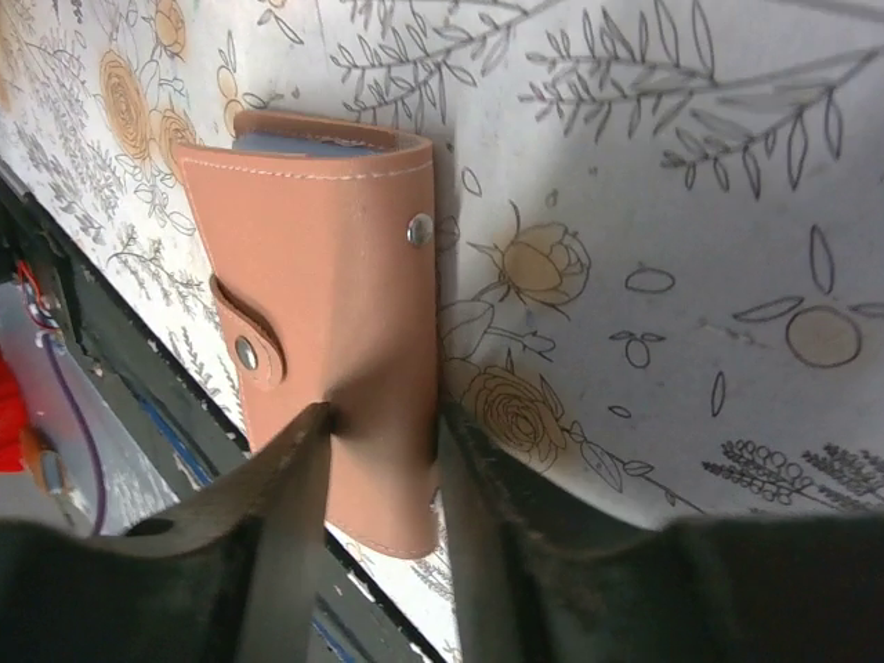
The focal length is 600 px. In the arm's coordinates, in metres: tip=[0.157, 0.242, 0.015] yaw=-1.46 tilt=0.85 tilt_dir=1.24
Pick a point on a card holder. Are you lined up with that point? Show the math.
Card holder: pixel (315, 224)
Where the gripper would land, going straight down: (384, 411)
Offset right in the picture ~ -0.008 m
Offset up in the picture ~ 0.050 m
Picture right, in the arm's axes = (cos(yaw), sin(yaw)) = (cos(-1.46), sin(-1.46)) = (0.111, -0.994)
Picture up, in the arm's axes = (-sin(yaw), cos(yaw)) = (0.994, 0.111)
Move = offset right * picture right + offset up * picture up = -0.008 * (0.111, -0.994) + 0.050 * (0.994, 0.111) = (0.049, 0.014) m
New position = tip + move = (0.157, 0.242) + (0.049, 0.014) = (0.206, 0.256) m
Distance to move = sqrt(0.049**2 + 0.014**2) = 0.051 m
Lined up (within 0.02 m)? 0.051 >= 0.02, so no
